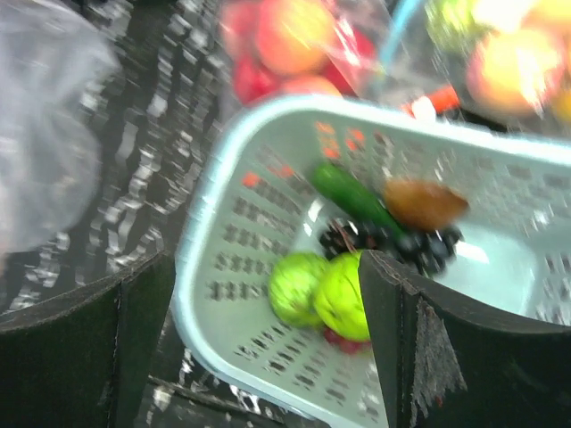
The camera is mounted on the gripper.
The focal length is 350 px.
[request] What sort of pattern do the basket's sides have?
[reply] Rows of small holes
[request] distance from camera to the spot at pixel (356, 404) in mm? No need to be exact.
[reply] 228 mm
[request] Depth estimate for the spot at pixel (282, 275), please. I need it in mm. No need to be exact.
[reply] 322 mm
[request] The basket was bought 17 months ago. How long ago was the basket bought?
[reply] 17 months ago
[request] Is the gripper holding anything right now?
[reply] No, the dark gripper fingers look empty.
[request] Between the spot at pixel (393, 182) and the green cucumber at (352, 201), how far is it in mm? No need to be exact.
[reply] 40 mm
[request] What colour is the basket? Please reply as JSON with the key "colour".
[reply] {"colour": "light grey"}
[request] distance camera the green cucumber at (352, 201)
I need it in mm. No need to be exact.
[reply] 323 mm
